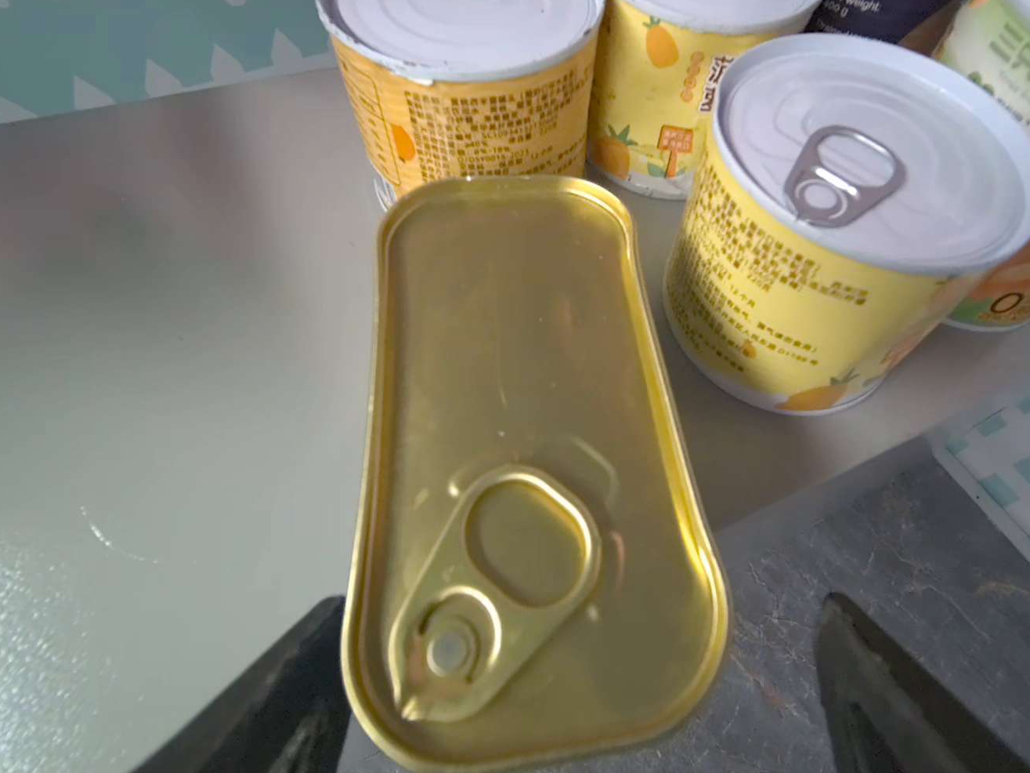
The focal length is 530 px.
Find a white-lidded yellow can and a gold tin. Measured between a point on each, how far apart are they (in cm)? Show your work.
White-lidded yellow can: at (871, 179), depth ≈ 11.6 cm
Gold tin: at (536, 636), depth ≈ 7.5 cm
Offset in the image plane ≈ 10.1 cm
Depth offset = 11.6 - 7.5 = 4.1 cm
Distance = √(offset in the image plane² + depth offset²) = √(10.1² + 4.1²) = 10.9 cm
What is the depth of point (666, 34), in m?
0.146
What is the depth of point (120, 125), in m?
0.188
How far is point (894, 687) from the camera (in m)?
0.071
